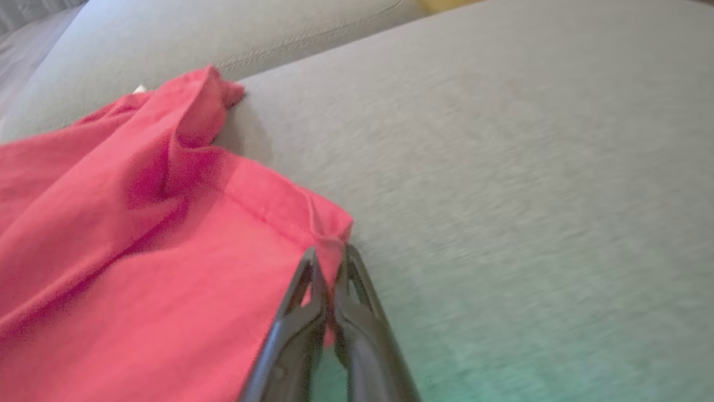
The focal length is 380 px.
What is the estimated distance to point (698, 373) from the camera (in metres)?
0.095

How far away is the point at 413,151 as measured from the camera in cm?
17.2

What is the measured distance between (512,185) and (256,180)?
0.313 feet

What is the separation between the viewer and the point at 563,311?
0.361ft

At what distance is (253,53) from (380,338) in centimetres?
41.1

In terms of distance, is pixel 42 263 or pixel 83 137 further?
pixel 83 137

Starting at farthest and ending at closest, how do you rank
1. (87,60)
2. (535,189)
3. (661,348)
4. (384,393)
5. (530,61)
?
(87,60) > (530,61) > (535,189) > (661,348) > (384,393)

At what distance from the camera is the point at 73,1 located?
274.3 cm

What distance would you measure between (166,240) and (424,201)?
98mm

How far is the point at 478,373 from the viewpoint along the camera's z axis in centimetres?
10.1

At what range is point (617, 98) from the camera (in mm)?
180

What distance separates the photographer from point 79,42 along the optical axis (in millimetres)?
503

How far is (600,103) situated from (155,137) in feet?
0.636

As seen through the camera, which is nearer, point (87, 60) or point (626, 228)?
point (626, 228)

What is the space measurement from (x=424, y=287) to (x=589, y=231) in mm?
57

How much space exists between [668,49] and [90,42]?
603mm

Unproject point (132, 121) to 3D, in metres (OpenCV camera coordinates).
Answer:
(-0.111, -0.039, 0.181)

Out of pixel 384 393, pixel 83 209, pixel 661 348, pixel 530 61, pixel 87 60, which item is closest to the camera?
pixel 384 393

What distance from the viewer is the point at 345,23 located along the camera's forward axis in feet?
1.433

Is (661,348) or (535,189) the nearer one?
(661,348)

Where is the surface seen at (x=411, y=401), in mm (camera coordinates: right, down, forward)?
(9, 33, 61)

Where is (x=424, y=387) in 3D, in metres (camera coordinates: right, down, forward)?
(0.018, 0.049, 0.099)

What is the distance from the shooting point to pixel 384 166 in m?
0.167
